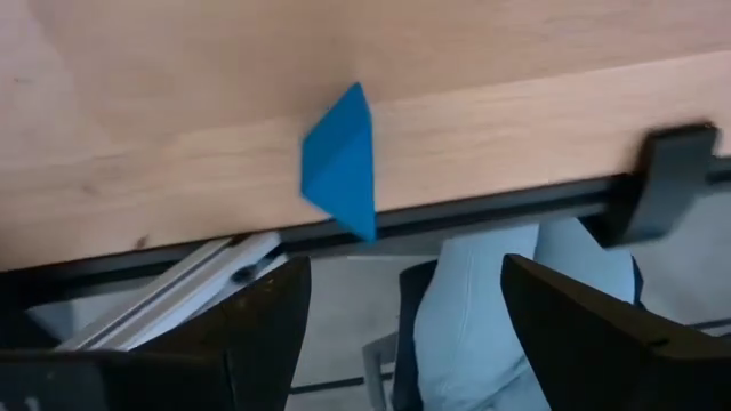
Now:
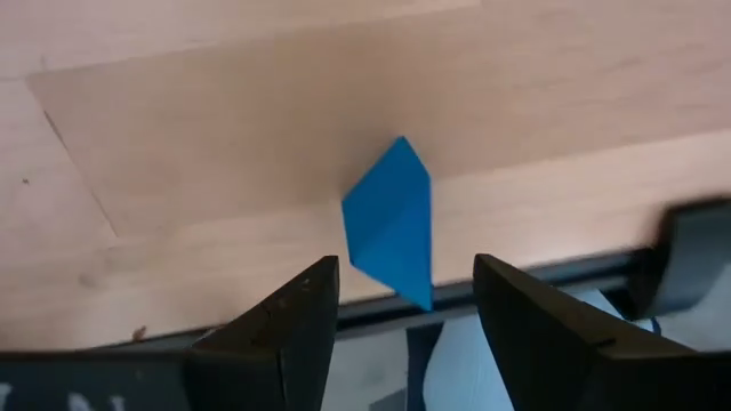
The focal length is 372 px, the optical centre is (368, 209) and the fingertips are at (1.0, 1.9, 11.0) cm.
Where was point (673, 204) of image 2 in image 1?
[655, 130]
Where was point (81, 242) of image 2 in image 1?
[78, 148]
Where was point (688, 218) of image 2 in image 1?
[668, 144]
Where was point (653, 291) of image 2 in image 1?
[628, 219]
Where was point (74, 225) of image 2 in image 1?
[70, 130]
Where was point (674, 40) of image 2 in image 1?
out of view
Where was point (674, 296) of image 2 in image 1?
[648, 223]
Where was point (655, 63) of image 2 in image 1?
out of view
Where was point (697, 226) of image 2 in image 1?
[676, 153]
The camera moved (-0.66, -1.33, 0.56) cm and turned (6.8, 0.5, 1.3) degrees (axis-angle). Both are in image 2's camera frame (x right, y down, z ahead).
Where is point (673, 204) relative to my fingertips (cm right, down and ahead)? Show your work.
Same point in image 1: (655, 130)
Lens distortion: small
Without the rotation = (655, 130) rotated by (-6.8, -0.5, -1.3) degrees = (643, 169)
Parallax in y = 169 - 204 = -35 px
Pixels from centre = 169 - 209 = -40 px
Depth = (focal length * move down - pixels from centre * move ahead) / parallax = (372 * (-1.33) - (-40) * 0.56) / (-35) = (-494.76 - (-22.4)) / (-35) = -472.36 / (-35) = 13.5 cm
Right of the camera: about 11.3 cm
Down from the camera: about -0.2 cm
From the fingertips = (right, down, depth) - fingertips = (11.3, -0.2, 13.5) - (1.0, 1.9, 11.0) = (10.3, -2.1, 2.5) cm
Would closing now pinch that exact spot? no
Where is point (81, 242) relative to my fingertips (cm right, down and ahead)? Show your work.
Same point in image 1: (78, 148)
Lens distortion: small
Without the rotation = (78, 148) rotated by (-6.8, -0.5, -1.3) degrees = (75, 199)
Parallax in y = 199 - 242 = -43 px
Pixels from centre = 199 - 209 = -10 px
Depth = (focal length * move down - pixels from centre * move ahead) / parallax = (372 * (-1.33) - (-10) * 0.56) / (-43) = (-494.76 - (-5.6)) / (-43) = -489.16 / (-43) = 11.4 cm
Right of the camera = (x - centre x) * depth / focal length = (81 - 368) * 11.4 / 372 = -8.8 cm
Down from the camera = (y - centre y) * depth / focal length = (242 - 209) * 11.4 / 372 = 1.0 cm
From the fingertips = (right, down, depth) - fingertips = (-8.8, 1.0, 11.4) - (1.0, 1.9, 11.0) = (-9.8, -0.9, 0.4) cm
Would closing now pinch that exact spot? no
